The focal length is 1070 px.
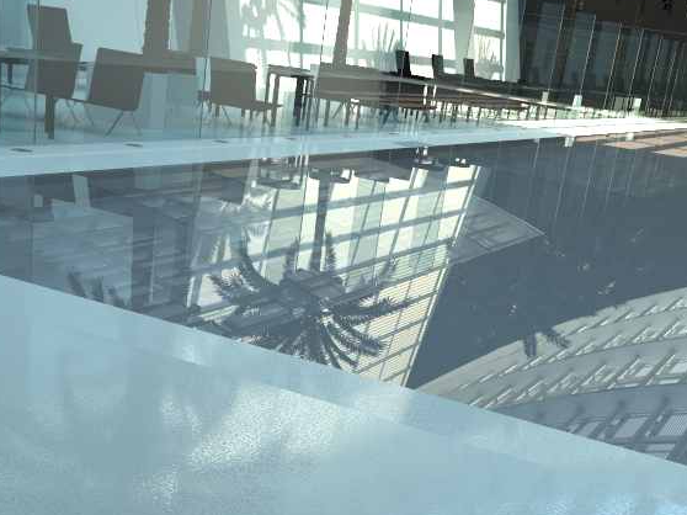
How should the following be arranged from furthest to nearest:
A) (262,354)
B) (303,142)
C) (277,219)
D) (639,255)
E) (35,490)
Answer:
(303,142) → (639,255) → (277,219) → (262,354) → (35,490)

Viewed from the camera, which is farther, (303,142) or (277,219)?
(303,142)

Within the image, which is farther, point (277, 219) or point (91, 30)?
point (91, 30)

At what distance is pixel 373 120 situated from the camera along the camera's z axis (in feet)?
57.5

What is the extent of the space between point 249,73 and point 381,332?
28.6 ft

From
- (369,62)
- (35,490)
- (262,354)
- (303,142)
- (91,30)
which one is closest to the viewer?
(35,490)

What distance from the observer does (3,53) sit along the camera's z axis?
1021 cm

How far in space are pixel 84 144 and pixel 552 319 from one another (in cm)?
630

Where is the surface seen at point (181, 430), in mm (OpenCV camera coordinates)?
(-593, 629, 3889)

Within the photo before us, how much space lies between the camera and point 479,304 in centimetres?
678

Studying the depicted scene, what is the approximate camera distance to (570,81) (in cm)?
2720

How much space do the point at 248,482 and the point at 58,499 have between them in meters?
0.63

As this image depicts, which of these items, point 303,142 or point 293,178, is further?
point 303,142

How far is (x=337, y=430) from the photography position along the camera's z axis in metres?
4.10

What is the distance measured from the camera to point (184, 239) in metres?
7.53

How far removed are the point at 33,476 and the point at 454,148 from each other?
47.6ft

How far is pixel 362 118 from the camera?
17167 mm

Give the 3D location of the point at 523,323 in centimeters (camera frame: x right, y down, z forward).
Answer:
(108, 40, 645)

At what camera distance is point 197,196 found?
30.8 ft

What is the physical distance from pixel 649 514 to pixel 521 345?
229 centimetres

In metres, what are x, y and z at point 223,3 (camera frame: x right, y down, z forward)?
(-1.40, -2.91, 13.21)

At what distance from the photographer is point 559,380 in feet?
17.6

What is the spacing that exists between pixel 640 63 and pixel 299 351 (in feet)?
100
